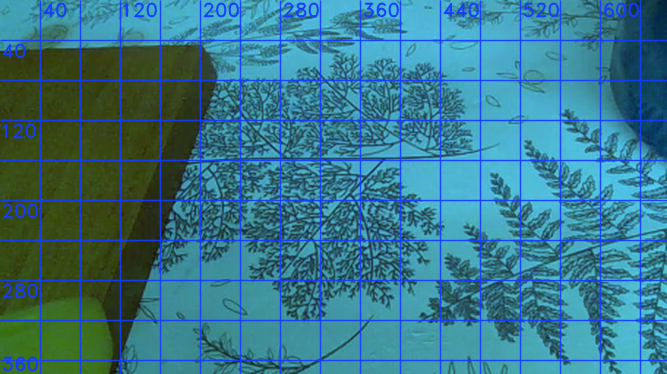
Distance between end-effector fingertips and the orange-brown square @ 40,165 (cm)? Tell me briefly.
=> The orange-brown square @ 40,165 is located 15.5 centimeters from the end effector's fingertips.
